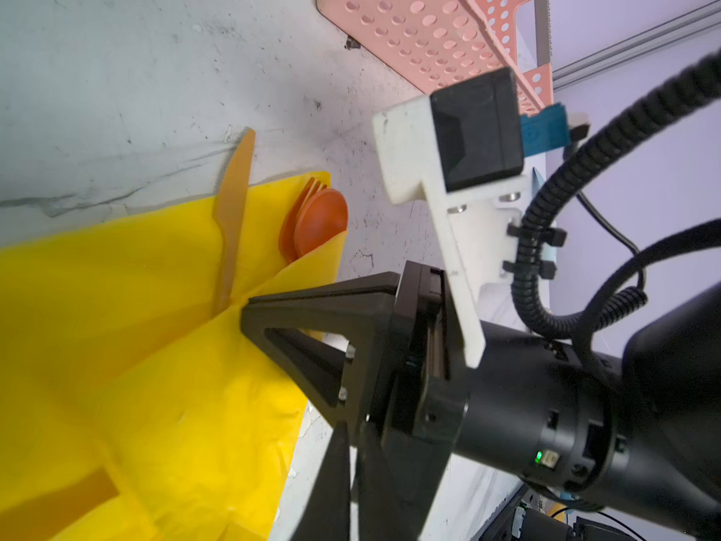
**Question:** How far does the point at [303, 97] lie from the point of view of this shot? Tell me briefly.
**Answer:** Roughly 0.198 metres from the viewpoint.

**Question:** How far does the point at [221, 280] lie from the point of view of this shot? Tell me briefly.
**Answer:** Roughly 0.154 metres from the viewpoint.

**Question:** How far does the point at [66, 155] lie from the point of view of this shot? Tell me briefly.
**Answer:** Roughly 0.116 metres from the viewpoint.

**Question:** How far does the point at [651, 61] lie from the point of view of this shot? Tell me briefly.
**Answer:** Roughly 0.597 metres from the viewpoint.

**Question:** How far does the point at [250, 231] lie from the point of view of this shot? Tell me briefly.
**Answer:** Roughly 0.167 metres from the viewpoint.

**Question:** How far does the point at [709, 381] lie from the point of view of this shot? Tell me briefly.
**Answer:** Roughly 0.081 metres from the viewpoint.

